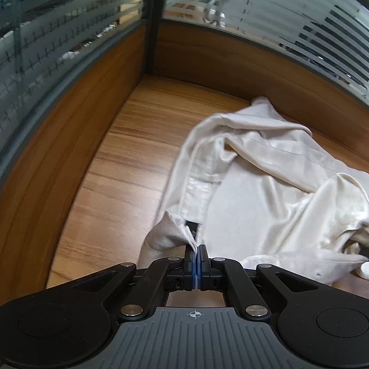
Find the depth of the wood-grain tabletop near 130,170. In cm, please. 26.1 cm
Find the depth of the crumpled cream-white satin-looking garment near 269,198. In cm, please. 26.1 cm
Find the depth of the spot at 134,119. In cm, please. 30.3 cm
Find the depth of the spot at 308,196. In cm, please. 27.4 cm
Find the depth of the spot at 266,166. In cm, please. 27.5 cm
Find the depth of the spot at 78,93. In cm, please. 18.2 cm
What distance separates the spot at 288,142 from the camera (cm)? 32.0 cm
How far is the spot at 134,119 to the crumpled cream-white satin-looking garment near 269,198 (cm)? 22.3 cm
